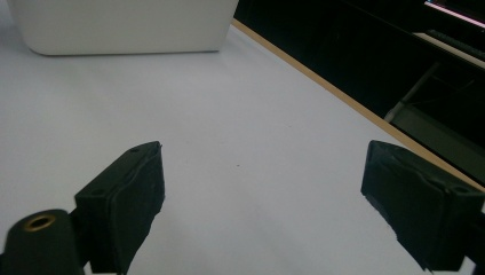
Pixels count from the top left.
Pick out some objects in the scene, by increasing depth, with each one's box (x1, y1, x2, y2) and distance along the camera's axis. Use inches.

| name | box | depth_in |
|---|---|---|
| white plastic bin | [8, 0, 238, 55] | 9.9 |
| black keyboard | [426, 30, 485, 61] | 44.6 |

